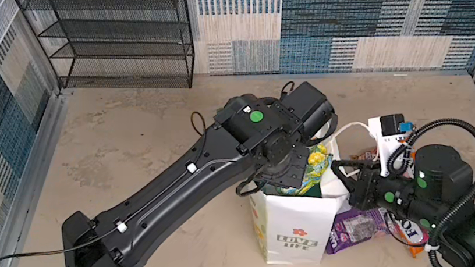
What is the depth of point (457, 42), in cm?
121.9
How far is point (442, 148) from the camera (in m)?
0.592
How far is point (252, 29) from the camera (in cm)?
116.8
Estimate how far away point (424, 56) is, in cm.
125.6
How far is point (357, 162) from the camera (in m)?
0.699
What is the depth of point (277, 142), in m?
0.509
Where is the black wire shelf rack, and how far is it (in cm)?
(113, 21), 113.5 cm
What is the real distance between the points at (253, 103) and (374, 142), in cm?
24.9
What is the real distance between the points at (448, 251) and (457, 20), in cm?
79.8
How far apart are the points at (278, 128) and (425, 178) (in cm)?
21.8
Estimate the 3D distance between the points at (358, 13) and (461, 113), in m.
0.378
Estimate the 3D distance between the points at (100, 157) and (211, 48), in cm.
41.0
